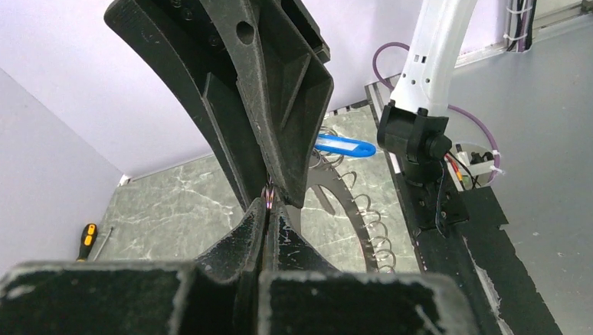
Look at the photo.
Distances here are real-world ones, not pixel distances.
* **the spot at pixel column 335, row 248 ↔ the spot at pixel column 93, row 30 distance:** 624 millimetres
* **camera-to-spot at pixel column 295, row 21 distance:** 180 millimetres
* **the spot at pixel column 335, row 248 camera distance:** 528 millimetres
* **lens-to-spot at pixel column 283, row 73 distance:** 174 millimetres
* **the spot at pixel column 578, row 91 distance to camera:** 551 millimetres
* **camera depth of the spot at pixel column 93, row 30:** 638 millimetres
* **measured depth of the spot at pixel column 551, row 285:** 391 millimetres
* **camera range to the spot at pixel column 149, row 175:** 865 millimetres
